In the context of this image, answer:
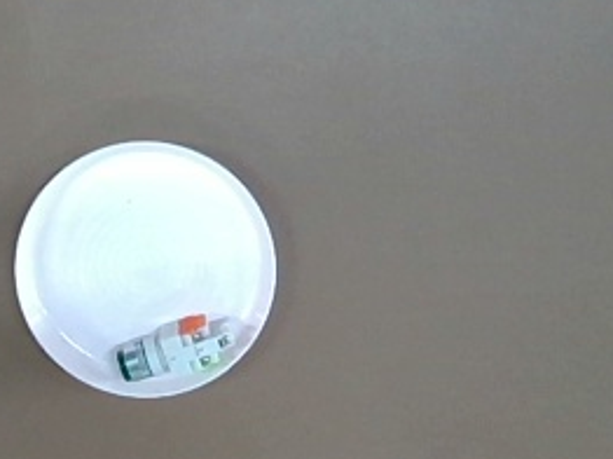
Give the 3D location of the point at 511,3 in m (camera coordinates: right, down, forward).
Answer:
(0.140, -0.158, 0.654)

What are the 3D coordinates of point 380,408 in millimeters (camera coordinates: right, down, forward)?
(52, 132, 690)

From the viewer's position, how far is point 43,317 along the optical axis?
24.92 inches

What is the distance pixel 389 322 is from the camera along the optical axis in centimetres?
68.0

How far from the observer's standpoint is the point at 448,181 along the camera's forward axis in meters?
0.67

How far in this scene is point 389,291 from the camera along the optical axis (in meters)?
0.68

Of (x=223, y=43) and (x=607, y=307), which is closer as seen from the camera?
(x=223, y=43)

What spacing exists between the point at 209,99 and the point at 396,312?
206mm

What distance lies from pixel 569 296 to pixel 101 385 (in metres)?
0.34

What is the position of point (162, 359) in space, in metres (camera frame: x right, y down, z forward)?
(-0.102, 0.092, 0.634)

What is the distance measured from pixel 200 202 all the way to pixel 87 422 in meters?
0.19

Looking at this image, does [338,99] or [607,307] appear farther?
[607,307]

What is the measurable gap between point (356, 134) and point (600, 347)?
0.784 ft

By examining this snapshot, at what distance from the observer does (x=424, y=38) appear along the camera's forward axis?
650 mm

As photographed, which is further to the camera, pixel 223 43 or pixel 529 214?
pixel 529 214

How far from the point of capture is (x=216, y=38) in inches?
24.81

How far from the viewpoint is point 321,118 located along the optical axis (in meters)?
0.65

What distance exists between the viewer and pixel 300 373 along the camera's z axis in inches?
26.70

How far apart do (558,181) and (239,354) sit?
0.26 m

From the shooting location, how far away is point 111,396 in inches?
26.05

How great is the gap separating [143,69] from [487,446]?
0.38 meters
